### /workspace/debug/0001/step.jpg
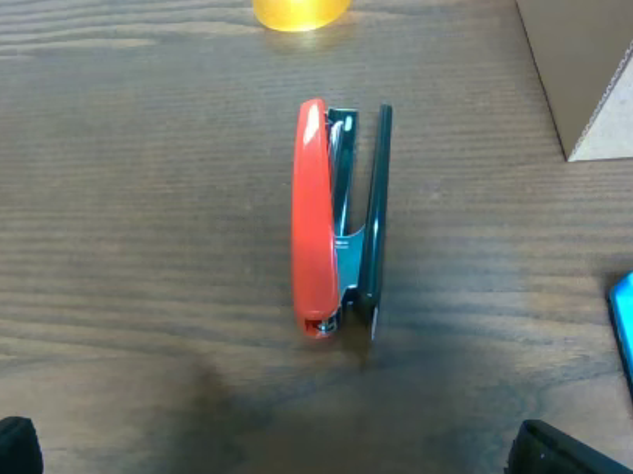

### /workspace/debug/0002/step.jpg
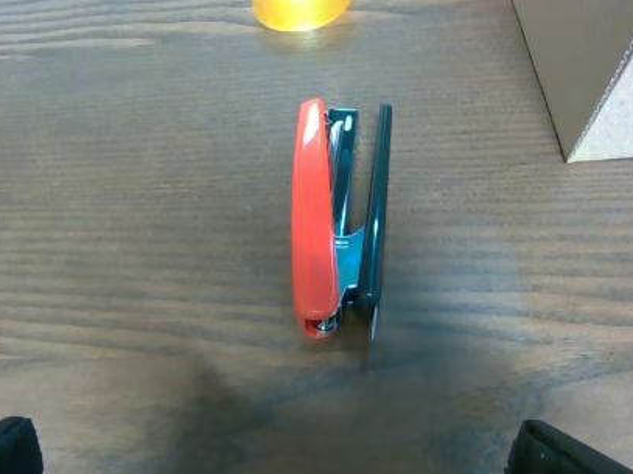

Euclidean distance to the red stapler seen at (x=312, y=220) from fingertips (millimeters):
99
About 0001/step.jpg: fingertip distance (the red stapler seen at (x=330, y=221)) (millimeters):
99
